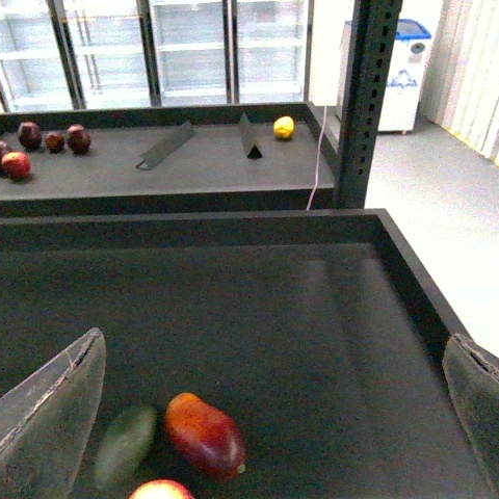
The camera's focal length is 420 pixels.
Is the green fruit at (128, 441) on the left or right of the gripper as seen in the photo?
left
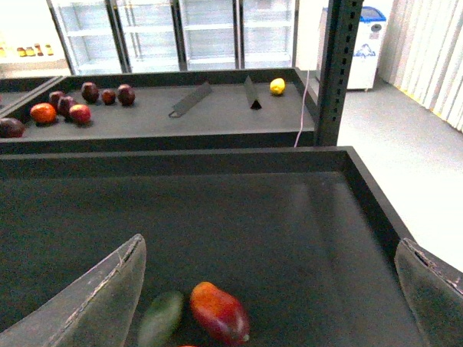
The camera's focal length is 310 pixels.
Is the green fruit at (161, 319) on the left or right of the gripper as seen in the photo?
left
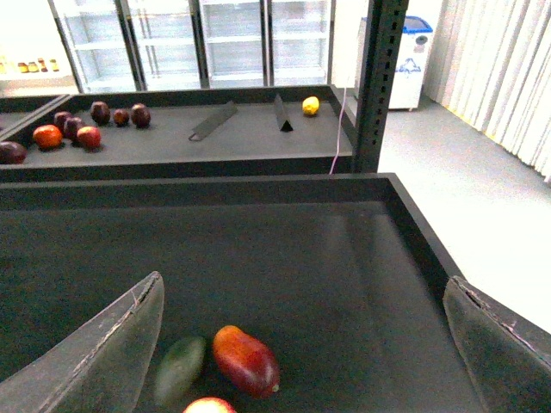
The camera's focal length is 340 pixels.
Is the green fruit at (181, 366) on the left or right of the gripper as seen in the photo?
left
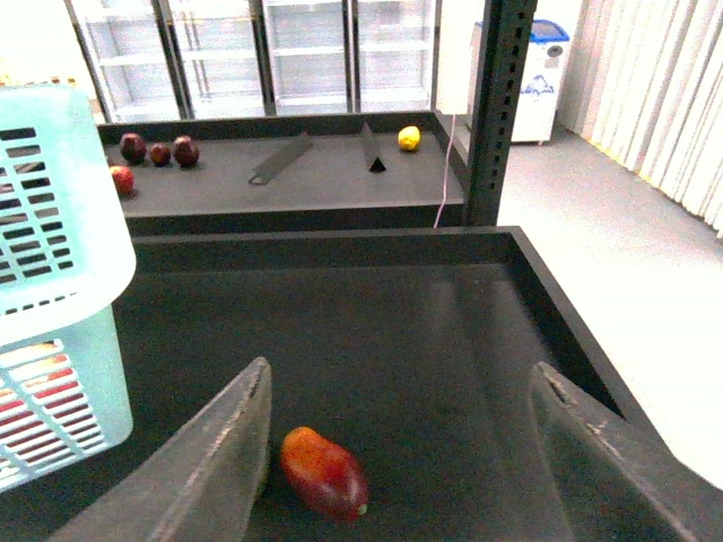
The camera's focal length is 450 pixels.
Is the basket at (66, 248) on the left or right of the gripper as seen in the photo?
left
